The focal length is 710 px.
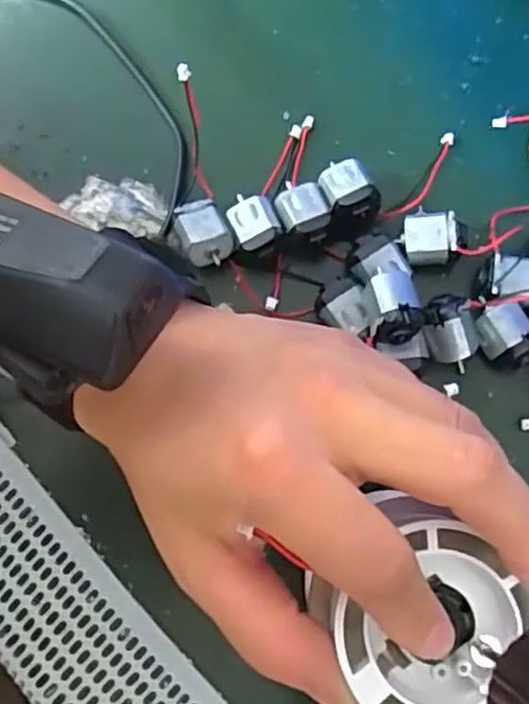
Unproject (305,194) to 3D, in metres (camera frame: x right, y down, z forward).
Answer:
(0.016, -0.062, 0.276)

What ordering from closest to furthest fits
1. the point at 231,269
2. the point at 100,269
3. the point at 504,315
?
the point at 100,269 < the point at 504,315 < the point at 231,269

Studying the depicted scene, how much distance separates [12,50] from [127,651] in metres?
0.260

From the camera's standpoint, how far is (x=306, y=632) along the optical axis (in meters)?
0.180

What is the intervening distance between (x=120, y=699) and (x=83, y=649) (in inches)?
0.87

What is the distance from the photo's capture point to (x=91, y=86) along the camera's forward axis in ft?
1.035

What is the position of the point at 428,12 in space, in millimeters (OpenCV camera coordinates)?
(71, -147, 301)

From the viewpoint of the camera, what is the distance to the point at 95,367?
168 millimetres

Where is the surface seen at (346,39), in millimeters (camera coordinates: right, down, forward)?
(35, -134, 299)

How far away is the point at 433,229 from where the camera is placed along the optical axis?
0.268 metres

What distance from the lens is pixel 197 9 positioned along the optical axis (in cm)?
31.1

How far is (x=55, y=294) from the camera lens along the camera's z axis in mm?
161

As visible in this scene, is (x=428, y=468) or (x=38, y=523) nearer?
(x=428, y=468)

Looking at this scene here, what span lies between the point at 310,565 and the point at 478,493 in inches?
1.63

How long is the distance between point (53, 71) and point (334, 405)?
233 mm

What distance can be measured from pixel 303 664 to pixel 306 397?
67mm

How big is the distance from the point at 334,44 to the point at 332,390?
18.9 centimetres

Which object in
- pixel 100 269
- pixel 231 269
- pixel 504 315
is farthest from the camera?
pixel 231 269

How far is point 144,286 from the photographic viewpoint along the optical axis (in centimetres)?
16.1

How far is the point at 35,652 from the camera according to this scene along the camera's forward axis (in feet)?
0.863

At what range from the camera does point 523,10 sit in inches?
11.50

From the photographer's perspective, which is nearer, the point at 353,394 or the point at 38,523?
the point at 353,394

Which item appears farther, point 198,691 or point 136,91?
point 136,91
